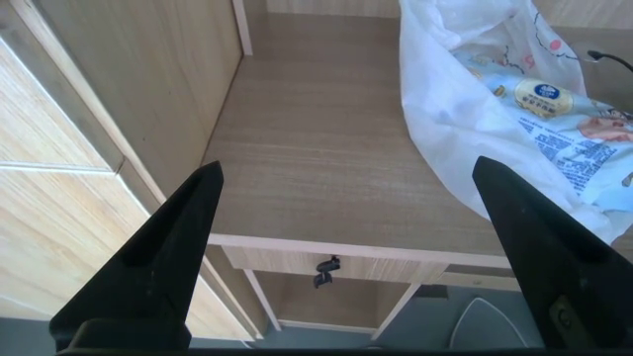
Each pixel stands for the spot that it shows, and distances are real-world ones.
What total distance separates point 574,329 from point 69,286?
683mm

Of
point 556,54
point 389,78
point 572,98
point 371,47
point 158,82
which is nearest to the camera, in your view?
point 158,82

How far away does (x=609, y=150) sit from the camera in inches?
11.91

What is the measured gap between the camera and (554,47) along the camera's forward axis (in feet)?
1.282

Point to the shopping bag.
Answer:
(434, 89)

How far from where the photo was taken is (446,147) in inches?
14.09

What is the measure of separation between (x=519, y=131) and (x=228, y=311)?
1.808 ft

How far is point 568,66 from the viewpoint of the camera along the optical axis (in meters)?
0.389

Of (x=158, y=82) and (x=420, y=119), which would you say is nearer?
(x=158, y=82)

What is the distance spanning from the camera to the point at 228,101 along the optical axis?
47.1 centimetres

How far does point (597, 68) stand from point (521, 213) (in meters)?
0.632

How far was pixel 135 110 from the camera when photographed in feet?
0.891

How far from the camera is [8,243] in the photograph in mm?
403

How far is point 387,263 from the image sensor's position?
42.4 centimetres

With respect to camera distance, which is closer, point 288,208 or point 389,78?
point 288,208

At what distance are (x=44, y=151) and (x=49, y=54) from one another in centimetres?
9.2

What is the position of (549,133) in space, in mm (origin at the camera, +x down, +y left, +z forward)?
(-54, -215, 312)

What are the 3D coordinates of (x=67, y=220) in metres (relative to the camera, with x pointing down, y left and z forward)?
(0.032, 0.273, 0.342)
